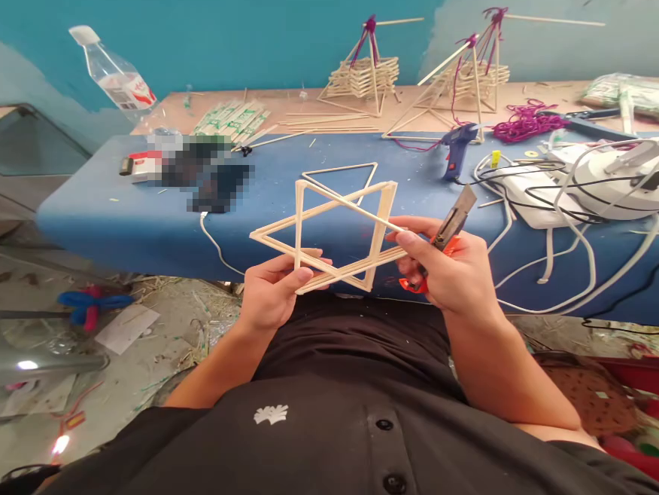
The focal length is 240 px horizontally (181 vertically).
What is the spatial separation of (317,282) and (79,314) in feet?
5.067

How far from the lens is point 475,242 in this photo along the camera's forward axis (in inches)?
9.22

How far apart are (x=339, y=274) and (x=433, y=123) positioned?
0.561m

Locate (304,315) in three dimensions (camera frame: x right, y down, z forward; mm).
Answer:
(-54, 194, 509)

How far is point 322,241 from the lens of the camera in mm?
401

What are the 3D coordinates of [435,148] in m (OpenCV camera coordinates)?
(0.207, -0.257, 0.506)

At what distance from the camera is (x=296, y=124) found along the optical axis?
22.41 inches

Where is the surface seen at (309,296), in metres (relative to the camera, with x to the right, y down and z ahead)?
(-0.053, 0.168, 0.607)

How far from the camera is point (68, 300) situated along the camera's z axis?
3.465 feet

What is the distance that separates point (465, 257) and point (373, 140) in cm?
42.4

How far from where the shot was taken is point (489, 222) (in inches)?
15.87

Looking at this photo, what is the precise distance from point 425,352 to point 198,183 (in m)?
0.579

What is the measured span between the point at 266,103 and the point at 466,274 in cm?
71.4

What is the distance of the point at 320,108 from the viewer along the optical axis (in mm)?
611

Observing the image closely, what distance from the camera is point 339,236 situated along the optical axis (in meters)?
0.403

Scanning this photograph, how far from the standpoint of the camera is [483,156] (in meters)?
0.496

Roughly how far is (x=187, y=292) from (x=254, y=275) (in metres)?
1.176

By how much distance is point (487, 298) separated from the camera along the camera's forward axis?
0.226m
